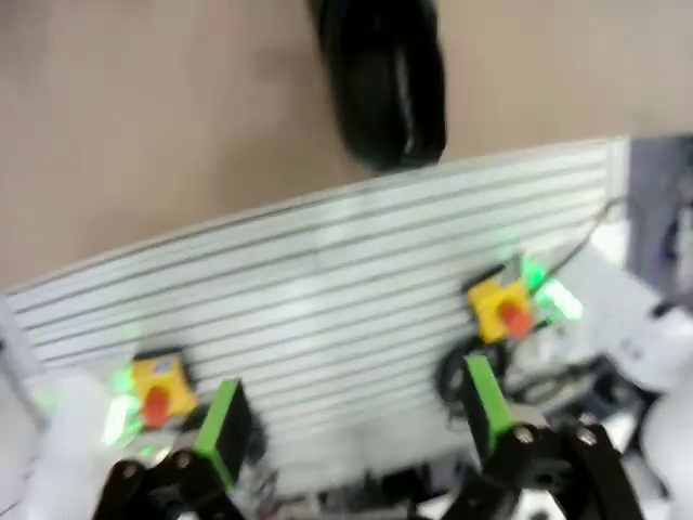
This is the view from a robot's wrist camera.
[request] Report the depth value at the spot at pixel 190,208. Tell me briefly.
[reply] In camera coordinates, the spot at pixel 190,208 has a depth of 30.4 cm.
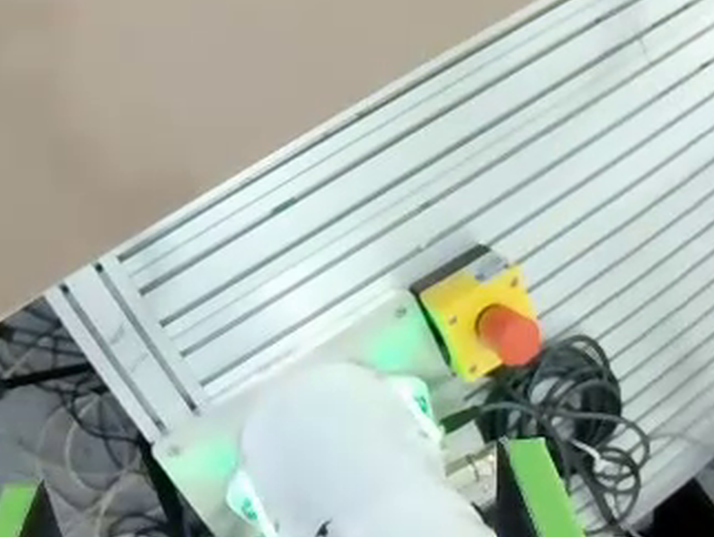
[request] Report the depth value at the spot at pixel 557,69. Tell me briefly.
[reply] In camera coordinates, the spot at pixel 557,69 has a depth of 64.5 cm.
